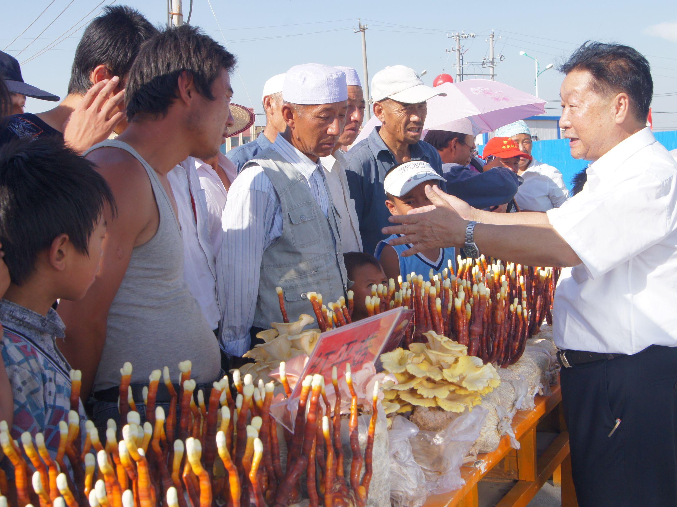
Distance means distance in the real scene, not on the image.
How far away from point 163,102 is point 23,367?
80cm

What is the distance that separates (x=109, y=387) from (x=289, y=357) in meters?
0.46

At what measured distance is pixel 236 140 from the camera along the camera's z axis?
2532 cm

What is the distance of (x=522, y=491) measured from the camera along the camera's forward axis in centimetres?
220

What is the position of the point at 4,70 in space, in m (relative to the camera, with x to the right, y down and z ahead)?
(-1.32, -0.73, 2.37)

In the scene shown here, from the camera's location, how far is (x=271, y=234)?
2.07 metres

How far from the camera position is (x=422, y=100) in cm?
331

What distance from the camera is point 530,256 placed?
187cm

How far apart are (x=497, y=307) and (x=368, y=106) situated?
2391 cm

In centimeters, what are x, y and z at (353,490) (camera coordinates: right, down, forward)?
(3, 45, 112)

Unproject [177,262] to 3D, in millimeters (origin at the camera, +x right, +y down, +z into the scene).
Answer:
(-409, 22, 1515)

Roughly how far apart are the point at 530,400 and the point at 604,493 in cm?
37

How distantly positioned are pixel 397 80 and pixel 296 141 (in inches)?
50.6

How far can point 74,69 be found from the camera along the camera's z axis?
2.09 meters

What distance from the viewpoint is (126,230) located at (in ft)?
4.53

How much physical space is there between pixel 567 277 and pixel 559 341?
0.23 meters

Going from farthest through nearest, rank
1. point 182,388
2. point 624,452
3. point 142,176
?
point 624,452 → point 142,176 → point 182,388

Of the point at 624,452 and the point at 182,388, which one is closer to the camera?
the point at 182,388

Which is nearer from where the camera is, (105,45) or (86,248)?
(86,248)

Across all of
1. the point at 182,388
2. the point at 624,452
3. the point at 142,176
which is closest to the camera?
the point at 182,388

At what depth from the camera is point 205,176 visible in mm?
2527

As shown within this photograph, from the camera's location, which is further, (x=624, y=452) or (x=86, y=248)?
(x=624, y=452)

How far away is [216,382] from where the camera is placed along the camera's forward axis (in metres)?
1.28
